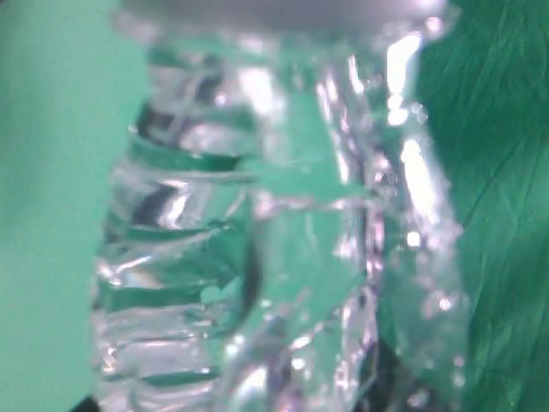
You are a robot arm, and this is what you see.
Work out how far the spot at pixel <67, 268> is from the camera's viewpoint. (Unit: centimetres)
20.2
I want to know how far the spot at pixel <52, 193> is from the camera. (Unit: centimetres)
18.9
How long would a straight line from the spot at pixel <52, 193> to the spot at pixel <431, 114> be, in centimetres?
35.6
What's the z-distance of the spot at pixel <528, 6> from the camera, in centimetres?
46.2
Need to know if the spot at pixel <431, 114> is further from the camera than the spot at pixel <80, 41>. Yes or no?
yes
